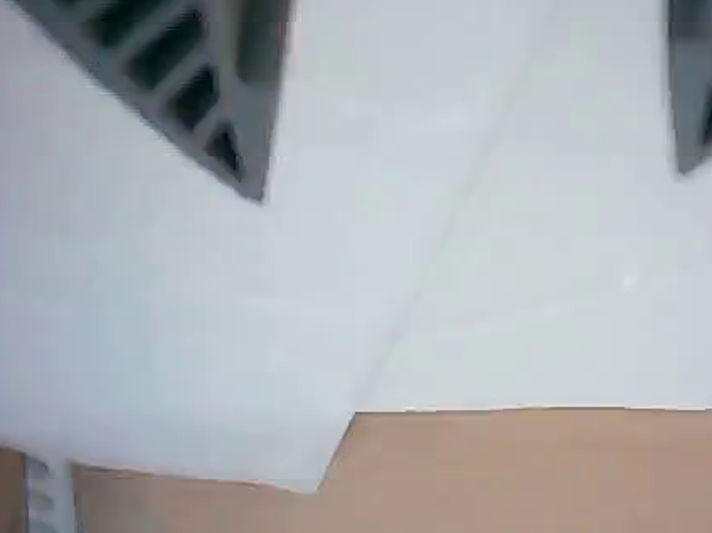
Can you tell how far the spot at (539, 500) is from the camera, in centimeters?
approx. 25.6 centimeters
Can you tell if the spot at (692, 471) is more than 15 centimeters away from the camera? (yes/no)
yes
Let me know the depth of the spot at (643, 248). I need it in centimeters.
approx. 23.5 centimeters
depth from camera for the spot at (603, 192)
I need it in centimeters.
approx. 22.7 centimeters
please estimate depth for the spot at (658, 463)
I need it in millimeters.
approx. 252 millimeters
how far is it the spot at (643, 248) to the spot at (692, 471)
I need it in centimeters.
approx. 8.2 centimeters
